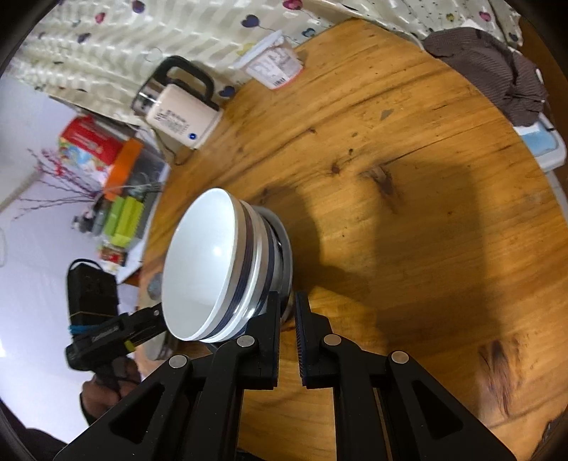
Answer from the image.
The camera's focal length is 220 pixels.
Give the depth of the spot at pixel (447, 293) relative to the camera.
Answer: roughly 9.9 centimetres
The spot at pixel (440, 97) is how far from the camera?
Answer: roughly 12.8 centimetres
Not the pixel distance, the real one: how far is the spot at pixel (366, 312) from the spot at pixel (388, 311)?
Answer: roughly 1.5 centimetres
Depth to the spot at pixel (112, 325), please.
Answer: roughly 13.6 centimetres
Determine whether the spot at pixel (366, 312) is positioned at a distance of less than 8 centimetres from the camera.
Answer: no
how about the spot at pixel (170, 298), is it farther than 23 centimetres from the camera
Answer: no
